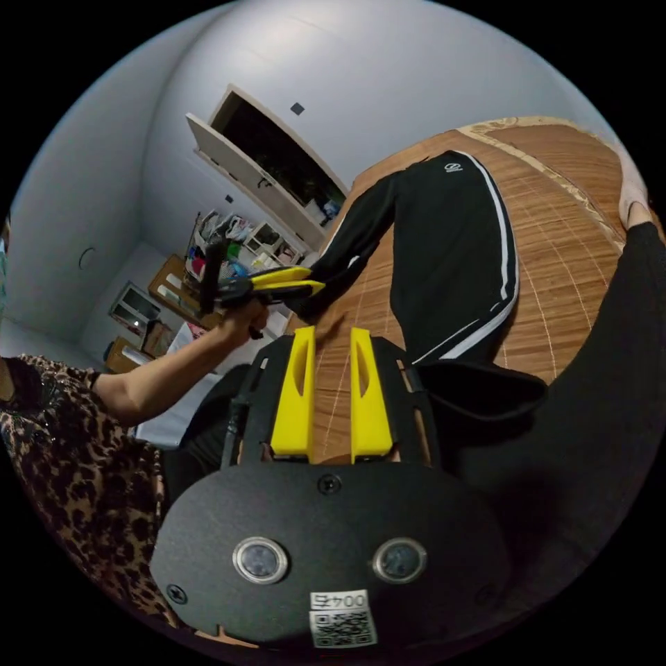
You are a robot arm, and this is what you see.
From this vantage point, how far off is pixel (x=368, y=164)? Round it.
I'd estimate 170 centimeters.
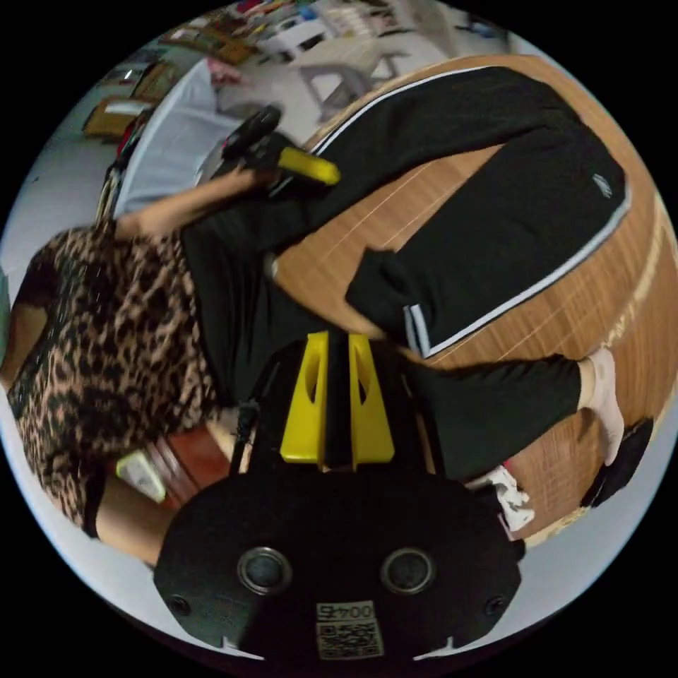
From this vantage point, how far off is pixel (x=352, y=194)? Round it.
I'd estimate 33 centimeters.
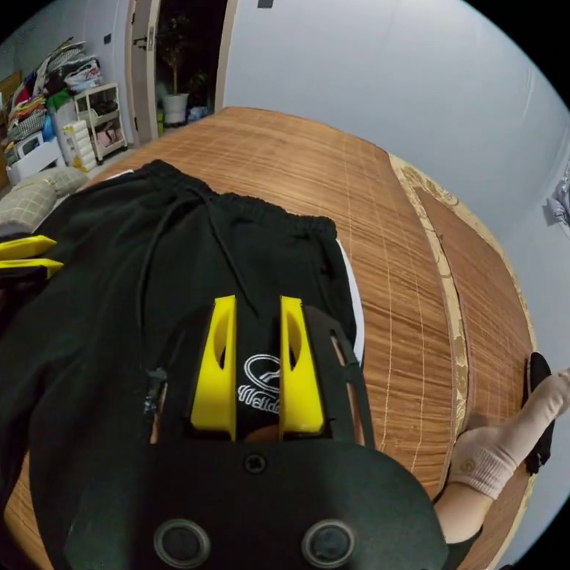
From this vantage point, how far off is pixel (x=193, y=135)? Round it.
I'd estimate 58 centimeters.
